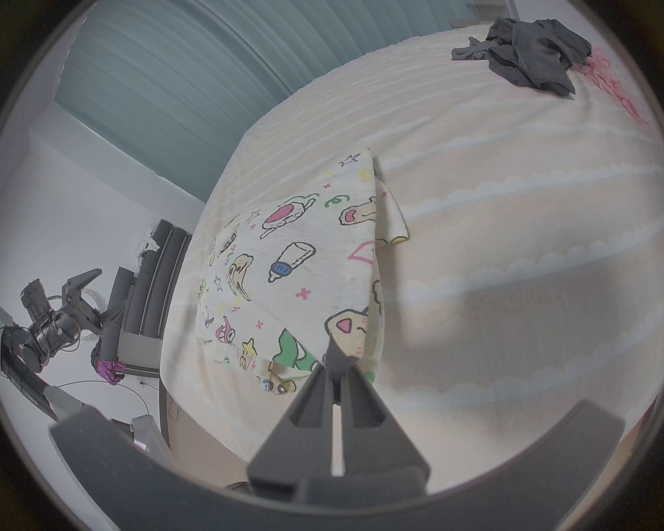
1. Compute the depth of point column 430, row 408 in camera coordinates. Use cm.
approximately 8.8 cm
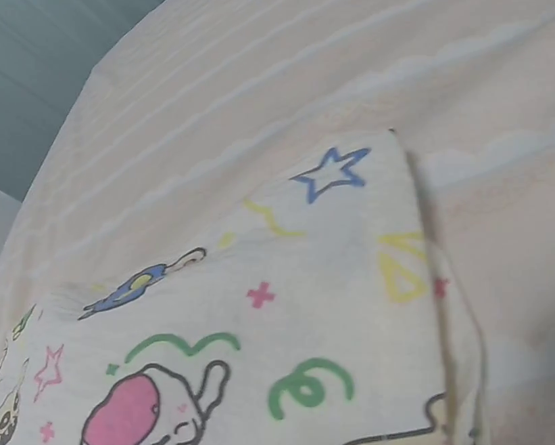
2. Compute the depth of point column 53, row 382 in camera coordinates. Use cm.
approximately 10.0 cm
